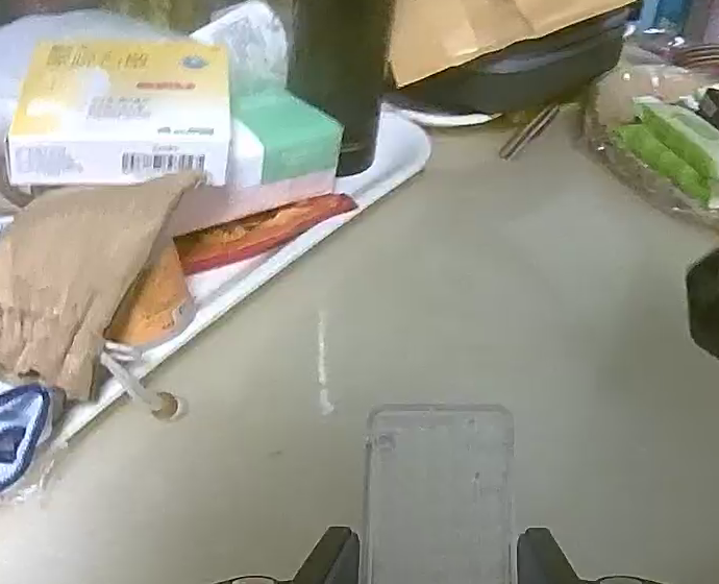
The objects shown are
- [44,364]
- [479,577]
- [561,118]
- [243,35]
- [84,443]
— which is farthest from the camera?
[561,118]

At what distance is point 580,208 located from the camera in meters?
0.515

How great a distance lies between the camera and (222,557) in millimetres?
293

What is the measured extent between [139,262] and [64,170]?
0.081 metres

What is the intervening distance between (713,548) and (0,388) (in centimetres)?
31.2

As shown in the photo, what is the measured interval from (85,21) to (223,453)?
0.292 metres

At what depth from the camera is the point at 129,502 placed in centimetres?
31.0

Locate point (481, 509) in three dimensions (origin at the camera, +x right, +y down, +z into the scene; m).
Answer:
(0.024, 0.044, 0.151)

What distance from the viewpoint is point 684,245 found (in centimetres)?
49.2

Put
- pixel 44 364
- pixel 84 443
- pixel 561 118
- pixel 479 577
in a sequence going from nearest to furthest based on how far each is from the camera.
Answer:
pixel 479 577, pixel 44 364, pixel 84 443, pixel 561 118

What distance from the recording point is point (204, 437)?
0.340 metres

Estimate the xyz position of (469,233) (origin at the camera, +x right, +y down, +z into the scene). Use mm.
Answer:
(68, -37, 478)

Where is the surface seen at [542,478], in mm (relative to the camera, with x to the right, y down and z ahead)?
(82, 83, 334)

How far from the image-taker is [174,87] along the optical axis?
1.273ft

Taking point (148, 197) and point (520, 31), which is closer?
point (148, 197)

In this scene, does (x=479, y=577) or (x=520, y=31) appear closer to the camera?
(x=479, y=577)

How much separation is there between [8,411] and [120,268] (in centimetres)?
7.4

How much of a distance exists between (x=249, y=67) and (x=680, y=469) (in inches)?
13.69

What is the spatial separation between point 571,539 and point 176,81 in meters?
0.298

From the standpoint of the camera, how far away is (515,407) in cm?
36.8

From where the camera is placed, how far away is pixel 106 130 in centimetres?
35.2

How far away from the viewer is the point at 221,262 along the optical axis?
0.425 metres

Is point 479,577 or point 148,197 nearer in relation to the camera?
point 479,577
